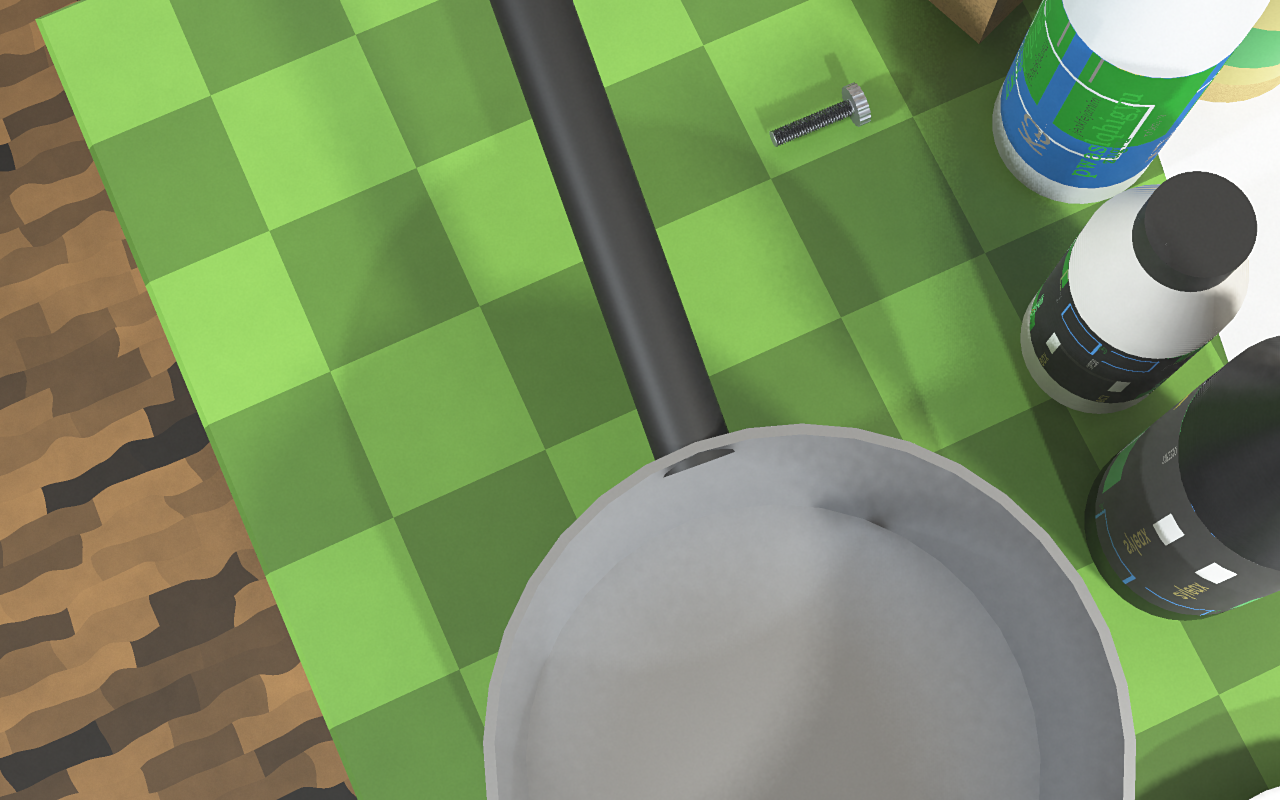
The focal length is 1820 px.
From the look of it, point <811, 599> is 22.6 inches from the camera.
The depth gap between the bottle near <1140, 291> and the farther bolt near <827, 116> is 4.1 inches.
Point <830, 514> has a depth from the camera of 22.9 inches.
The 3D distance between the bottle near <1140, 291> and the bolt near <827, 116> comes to 5.7 inches.
